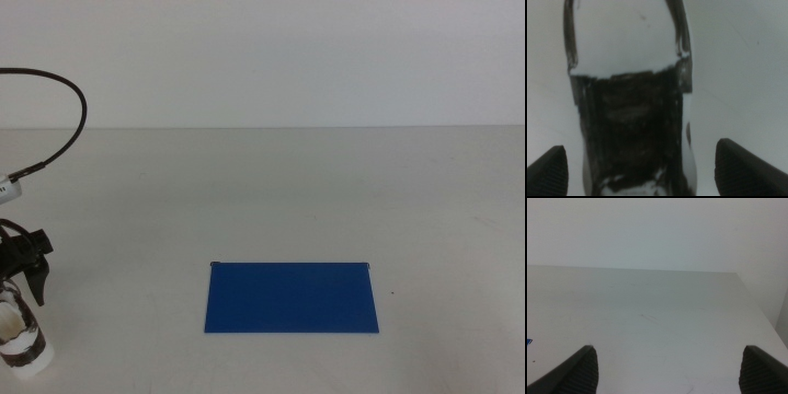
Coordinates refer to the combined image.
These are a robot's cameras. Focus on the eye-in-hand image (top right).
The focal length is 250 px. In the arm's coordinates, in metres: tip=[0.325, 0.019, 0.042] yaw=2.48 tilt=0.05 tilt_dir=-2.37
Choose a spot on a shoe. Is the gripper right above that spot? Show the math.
Shoe: at (630, 120)
Going straight down, the gripper lands at: (644, 143)
Offset right in the image ~ -0.004 m
Offset up in the image ~ 0.033 m
Image right, in the arm's axes = (cos(yaw), sin(yaw)) = (cos(2.48), sin(2.48)) = (-0.789, 0.614)
Image up, in the arm's axes = (-sin(yaw), cos(yaw)) = (-0.614, -0.789)
Move = offset right * image right + offset up * image up = -0.004 * (-0.789, 0.614) + 0.033 * (-0.614, -0.789) = (-0.017, -0.028) m
Target = tip + move = (0.325, 0.019) + (-0.017, -0.028) = (0.308, -0.009) m
Distance to move = sqrt((-0.017)**2 + (-0.028)**2) = 0.033 m
Lined up (within 0.02 m)? 0.033 >= 0.02, so no
